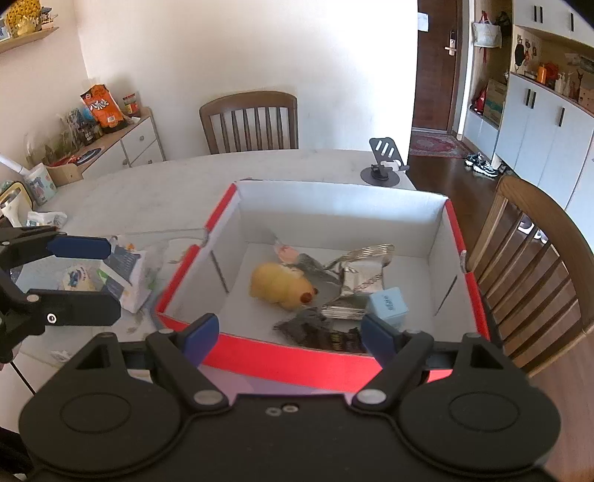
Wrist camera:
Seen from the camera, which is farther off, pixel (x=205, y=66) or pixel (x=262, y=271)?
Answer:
pixel (x=205, y=66)
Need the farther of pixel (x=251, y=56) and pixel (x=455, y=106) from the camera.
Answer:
pixel (x=455, y=106)
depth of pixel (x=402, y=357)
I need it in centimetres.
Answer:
7.5 cm
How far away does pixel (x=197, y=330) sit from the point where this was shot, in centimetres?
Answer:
10.6 cm
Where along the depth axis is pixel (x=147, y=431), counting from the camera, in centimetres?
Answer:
4.0 cm
